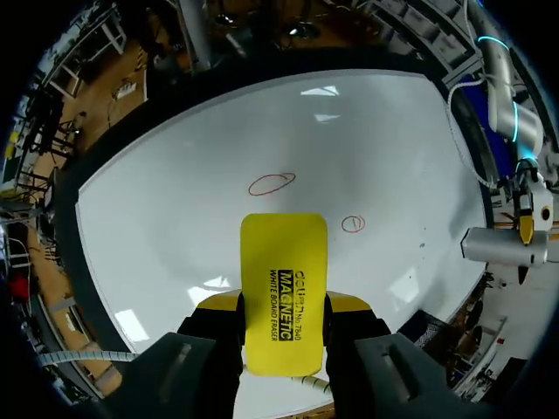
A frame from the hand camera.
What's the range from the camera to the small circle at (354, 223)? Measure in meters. I'd say 0.229 m.
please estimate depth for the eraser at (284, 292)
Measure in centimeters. I'd say 9.4 cm.
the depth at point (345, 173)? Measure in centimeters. It's about 23.1 cm away.
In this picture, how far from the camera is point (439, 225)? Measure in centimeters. Roughly 24.8 cm.
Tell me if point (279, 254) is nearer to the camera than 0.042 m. No
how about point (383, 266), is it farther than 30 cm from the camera No
